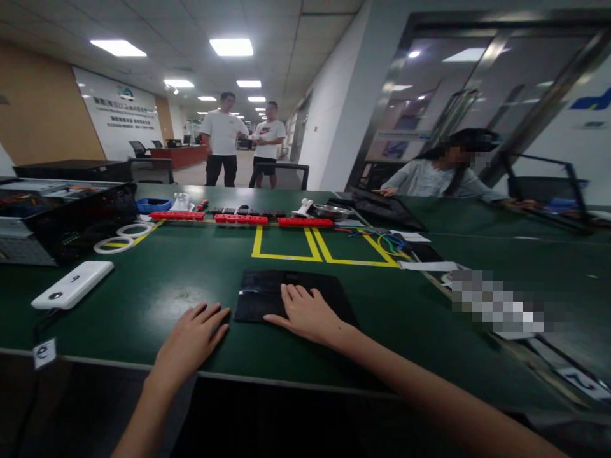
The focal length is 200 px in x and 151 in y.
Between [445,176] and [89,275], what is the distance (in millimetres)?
1926

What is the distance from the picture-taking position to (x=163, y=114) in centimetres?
629.2

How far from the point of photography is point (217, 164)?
110.75 inches

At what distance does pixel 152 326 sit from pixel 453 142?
5.079 ft

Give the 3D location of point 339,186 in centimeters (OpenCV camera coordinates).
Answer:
(41.9, -76.2, 298.0)

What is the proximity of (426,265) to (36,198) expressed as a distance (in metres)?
1.168

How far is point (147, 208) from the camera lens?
70.0cm

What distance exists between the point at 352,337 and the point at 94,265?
0.549m

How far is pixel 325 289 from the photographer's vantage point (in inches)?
18.05

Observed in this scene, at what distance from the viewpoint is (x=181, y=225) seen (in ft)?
2.129

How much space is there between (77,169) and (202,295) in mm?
1209

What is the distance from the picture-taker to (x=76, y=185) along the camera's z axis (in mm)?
533

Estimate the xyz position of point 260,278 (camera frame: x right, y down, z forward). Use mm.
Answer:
(-99, 149, 449)

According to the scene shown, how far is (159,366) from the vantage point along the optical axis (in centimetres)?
23.3

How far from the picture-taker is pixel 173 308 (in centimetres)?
33.3

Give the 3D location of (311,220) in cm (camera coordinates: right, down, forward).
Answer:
(1.6, -3.9, 78.0)

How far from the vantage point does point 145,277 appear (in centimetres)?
39.1

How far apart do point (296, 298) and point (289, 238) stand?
333mm
